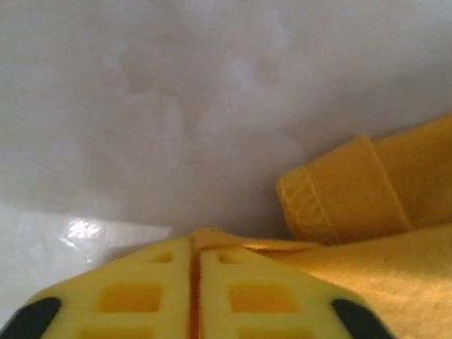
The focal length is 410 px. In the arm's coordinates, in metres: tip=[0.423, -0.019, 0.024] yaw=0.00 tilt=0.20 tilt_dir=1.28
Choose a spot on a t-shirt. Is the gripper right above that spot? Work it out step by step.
T-shirt: pixel (425, 271)
Going straight down, the gripper lands at: (193, 234)
Offset right in the image ≈ 0.048 m
Offset up in the image ≈ 0.002 m
Image right, in the arm's axes = (cos(yaw), sin(yaw)) = (cos(0.00), sin(0.00)) = (1.000, 0.000)
Image up, in the arm's axes = (-sin(yaw), cos(yaw)) = (0.000, 1.000)
Move = offset right × image right + offset up × image up = 0.048 × (1.000, 0.000) + 0.002 × (0.000, 1.000) = (0.048, 0.002) m
Goal = tip + move = (0.423, -0.019) + (0.048, 0.002) = (0.471, -0.017) m
Length of the move = √(0.048² + 0.002²) = 0.048 m
Lined up (within 0.02 m)? 0.048 ≥ 0.02, so no
